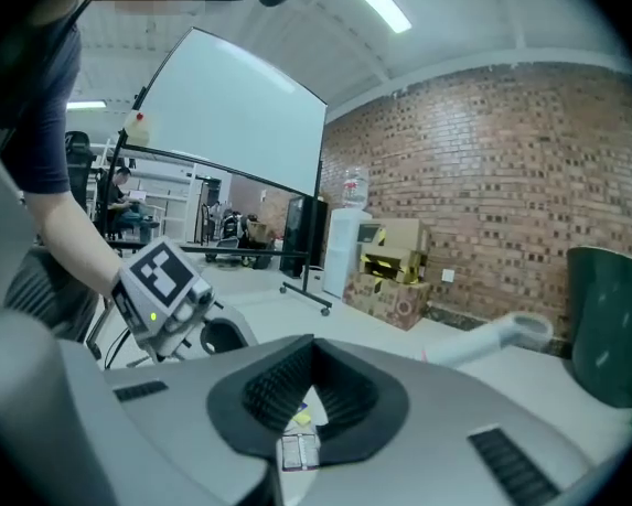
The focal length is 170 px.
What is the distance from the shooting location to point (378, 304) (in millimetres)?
1135

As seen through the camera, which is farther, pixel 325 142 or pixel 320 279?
pixel 325 142

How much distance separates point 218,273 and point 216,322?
1.756 metres

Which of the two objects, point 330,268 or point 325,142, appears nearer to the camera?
point 330,268

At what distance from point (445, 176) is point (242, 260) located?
2.576 m

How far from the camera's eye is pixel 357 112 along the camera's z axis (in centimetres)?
182.3

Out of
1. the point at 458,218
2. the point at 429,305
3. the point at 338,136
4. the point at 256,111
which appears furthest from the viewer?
the point at 338,136

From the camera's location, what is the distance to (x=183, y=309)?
0.143 m

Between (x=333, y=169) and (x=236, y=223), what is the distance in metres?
1.623

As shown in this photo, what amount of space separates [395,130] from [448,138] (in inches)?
22.75

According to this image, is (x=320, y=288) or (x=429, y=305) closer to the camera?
(x=429, y=305)

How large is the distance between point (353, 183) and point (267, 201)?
9.201 feet

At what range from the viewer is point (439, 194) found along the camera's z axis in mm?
1169

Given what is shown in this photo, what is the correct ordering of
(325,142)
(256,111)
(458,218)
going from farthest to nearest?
(325,142) > (458,218) > (256,111)

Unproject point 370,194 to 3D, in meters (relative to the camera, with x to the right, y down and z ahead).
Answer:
(0.583, -0.631, 1.703)

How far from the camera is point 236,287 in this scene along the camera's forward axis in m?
1.384

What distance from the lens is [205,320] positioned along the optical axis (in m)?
0.174

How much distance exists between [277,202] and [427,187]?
9.293 feet

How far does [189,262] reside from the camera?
0.550ft

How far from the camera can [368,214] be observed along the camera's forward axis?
154.7cm

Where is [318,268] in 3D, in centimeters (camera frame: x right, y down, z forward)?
(2.3, 16.3, 174.5)

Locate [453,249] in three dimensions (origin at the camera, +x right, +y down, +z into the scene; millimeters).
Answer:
(1065, -25, 1082)

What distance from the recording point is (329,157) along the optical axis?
7.276ft
